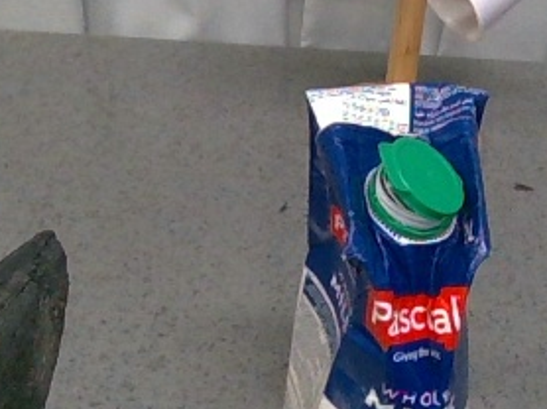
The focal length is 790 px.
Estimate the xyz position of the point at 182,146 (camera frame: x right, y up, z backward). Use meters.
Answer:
(-0.067, 0.044, -0.584)

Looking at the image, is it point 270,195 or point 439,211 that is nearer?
point 439,211

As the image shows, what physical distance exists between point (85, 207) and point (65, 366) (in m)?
0.131

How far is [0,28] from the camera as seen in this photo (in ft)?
2.350

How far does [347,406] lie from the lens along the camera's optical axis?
0.918 feet

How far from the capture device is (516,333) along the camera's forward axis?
0.454m

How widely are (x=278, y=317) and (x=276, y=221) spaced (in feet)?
0.275

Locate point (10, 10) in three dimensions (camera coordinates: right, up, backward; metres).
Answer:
(-0.236, 0.175, -0.705)

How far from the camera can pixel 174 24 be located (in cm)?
70.6

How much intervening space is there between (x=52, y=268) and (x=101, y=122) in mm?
525

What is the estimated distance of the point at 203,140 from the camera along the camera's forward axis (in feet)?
1.939

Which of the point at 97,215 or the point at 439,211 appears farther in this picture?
the point at 97,215

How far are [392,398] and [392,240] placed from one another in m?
0.053

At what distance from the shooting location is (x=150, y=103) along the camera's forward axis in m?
0.627

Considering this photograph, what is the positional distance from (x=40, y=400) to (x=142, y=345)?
354 millimetres

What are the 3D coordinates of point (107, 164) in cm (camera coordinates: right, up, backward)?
(-11.8, 3.0, -56.7)

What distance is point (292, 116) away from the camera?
2.024ft

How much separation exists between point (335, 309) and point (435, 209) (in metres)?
0.073

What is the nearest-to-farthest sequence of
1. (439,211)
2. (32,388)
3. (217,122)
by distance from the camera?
(32,388) → (439,211) → (217,122)

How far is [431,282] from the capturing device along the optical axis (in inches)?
9.89

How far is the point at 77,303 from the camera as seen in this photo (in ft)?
1.528

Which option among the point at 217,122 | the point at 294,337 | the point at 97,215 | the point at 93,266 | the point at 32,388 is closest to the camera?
the point at 32,388

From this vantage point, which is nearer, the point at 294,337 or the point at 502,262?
the point at 294,337
